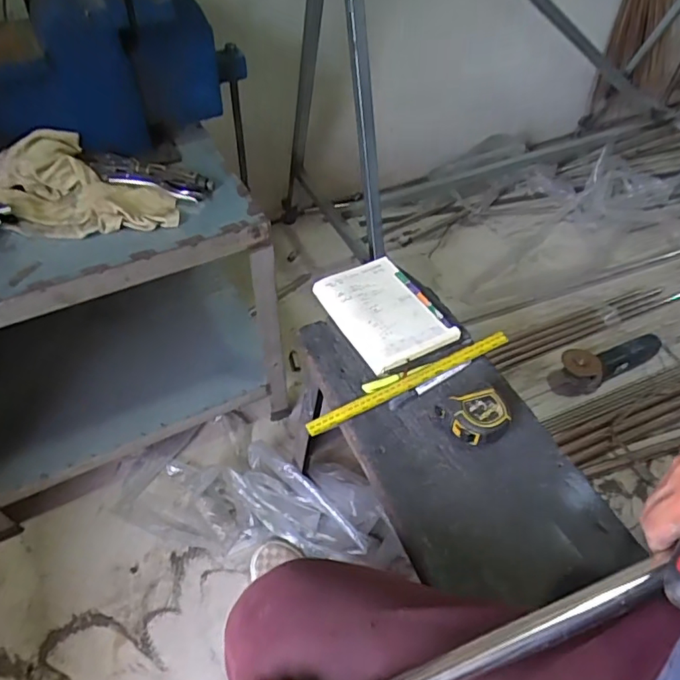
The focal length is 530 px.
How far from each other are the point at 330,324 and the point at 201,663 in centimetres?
61.5

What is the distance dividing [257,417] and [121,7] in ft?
2.621

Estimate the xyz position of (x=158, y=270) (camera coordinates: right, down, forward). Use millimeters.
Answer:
(-259, -99, 764)

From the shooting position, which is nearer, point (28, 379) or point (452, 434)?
point (452, 434)

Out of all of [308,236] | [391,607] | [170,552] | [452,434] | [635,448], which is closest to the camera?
[391,607]

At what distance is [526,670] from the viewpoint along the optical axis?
39.4 cm

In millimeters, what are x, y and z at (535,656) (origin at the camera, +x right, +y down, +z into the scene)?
(146, 236, 399)

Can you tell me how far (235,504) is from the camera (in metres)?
1.065

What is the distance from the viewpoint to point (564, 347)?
1300mm

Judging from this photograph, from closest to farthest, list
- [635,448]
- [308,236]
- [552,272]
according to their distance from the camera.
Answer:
[635,448] < [552,272] < [308,236]

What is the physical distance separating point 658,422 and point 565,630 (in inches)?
36.14

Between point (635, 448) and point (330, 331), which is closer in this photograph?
point (330, 331)

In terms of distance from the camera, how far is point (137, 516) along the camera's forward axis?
3.446ft

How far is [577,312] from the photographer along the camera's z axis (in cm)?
135.9

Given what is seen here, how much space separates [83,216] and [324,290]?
0.371 meters

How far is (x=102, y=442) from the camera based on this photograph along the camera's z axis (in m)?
1.082

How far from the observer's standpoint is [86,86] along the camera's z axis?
74.9 cm

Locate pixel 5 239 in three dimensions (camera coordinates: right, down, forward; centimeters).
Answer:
(-46.8, -14.1, 74.6)

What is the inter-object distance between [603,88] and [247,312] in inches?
43.47

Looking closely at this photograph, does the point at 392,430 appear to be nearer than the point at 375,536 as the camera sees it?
Yes

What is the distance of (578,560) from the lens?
61.6 cm

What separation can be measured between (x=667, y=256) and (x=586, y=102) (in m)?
0.566

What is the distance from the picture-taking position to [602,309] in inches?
53.45
